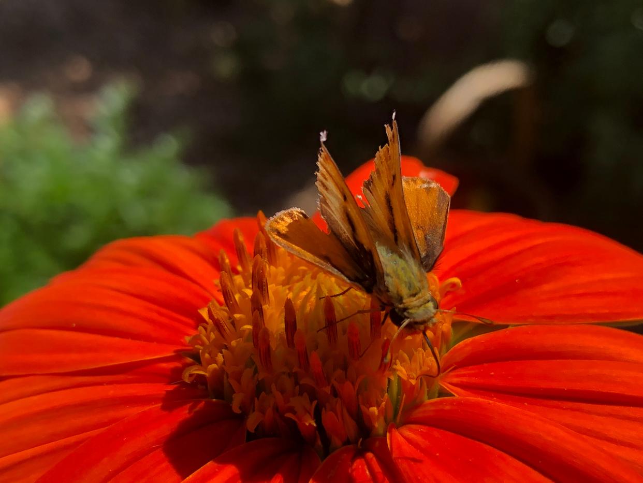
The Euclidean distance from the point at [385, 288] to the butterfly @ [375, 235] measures 0.8 cm.
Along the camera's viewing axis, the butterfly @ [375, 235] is 8.9 cm out.
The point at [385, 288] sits 8.3 cm from the camera.
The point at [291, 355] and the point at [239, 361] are 0.5 cm apart.
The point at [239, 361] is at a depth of 8.9 cm.
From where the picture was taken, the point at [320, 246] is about 8.4 cm away.
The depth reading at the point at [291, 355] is 8.7 cm.
